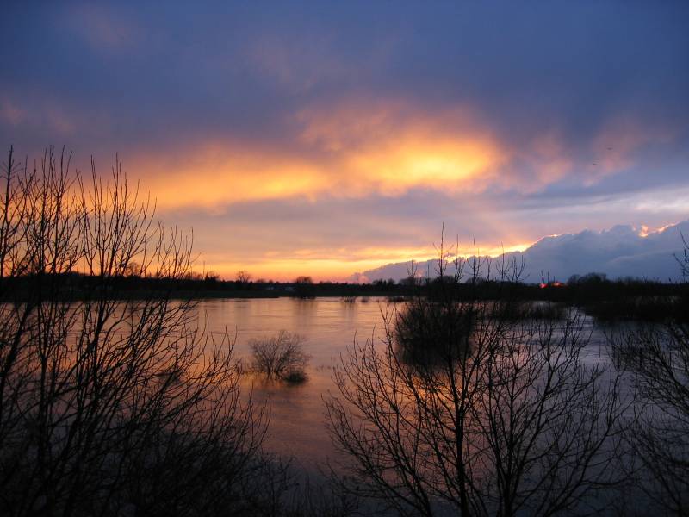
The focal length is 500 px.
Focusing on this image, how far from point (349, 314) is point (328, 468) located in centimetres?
5131

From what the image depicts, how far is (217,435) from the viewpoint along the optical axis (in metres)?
6.01

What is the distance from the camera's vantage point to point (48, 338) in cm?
492

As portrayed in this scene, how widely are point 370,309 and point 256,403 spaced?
54834 millimetres

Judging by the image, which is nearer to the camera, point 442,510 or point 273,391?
point 442,510

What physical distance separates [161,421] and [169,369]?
0.73 meters

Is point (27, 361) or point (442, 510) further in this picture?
point (442, 510)

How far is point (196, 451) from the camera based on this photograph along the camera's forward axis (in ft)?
21.0

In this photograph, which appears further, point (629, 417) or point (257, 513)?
point (629, 417)

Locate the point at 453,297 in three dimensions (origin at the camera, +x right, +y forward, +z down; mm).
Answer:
(2035, 9312, 732)

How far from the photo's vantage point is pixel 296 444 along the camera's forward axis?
1503 centimetres

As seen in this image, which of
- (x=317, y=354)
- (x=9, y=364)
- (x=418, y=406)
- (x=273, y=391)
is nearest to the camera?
(x=9, y=364)

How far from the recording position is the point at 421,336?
8516mm

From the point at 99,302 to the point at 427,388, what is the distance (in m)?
5.62

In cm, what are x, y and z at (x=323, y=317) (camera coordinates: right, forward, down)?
(-246, 5816, 688)

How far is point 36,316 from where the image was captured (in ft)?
16.7

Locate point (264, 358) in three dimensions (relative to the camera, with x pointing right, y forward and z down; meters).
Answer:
(-4.08, 25.50, 5.09)

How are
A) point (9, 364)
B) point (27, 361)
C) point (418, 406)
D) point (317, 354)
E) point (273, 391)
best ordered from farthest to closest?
point (317, 354)
point (273, 391)
point (418, 406)
point (27, 361)
point (9, 364)

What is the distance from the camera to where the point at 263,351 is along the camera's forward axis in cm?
2598

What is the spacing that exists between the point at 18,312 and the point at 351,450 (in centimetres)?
561

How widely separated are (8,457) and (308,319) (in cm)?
5069

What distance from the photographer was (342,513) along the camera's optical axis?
9914 millimetres

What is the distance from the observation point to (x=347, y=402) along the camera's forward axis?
62.4 feet
